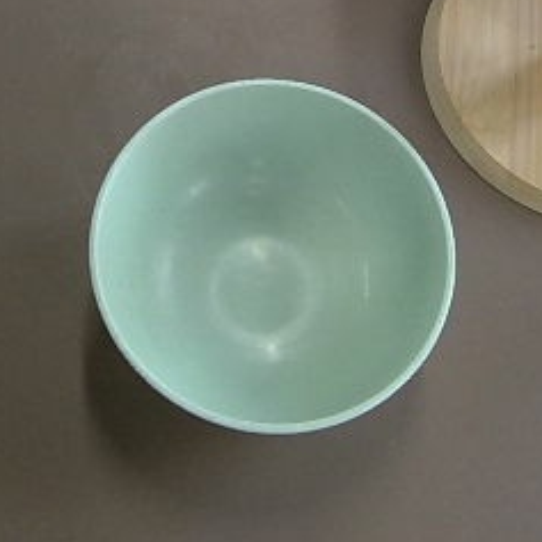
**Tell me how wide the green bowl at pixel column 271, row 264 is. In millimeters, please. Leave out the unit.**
133

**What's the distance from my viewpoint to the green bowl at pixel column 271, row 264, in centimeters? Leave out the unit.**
43.0

